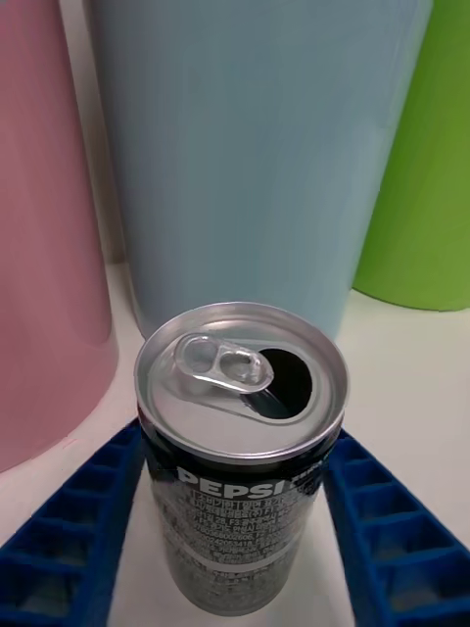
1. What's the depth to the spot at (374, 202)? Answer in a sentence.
The spot at (374, 202) sits about 20.6 centimetres away.
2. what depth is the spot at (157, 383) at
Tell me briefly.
Around 9.5 centimetres.
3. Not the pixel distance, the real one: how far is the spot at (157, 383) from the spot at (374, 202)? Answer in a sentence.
My estimate is 16.5 centimetres.
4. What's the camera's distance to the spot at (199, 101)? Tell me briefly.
Around 14.4 centimetres.
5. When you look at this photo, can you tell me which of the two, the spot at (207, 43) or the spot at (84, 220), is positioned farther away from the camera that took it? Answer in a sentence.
That would be the spot at (84, 220).
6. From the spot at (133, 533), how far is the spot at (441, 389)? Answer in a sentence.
The distance is about 18.6 centimetres.
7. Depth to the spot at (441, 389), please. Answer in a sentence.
It's roughly 22.9 centimetres from the lens.
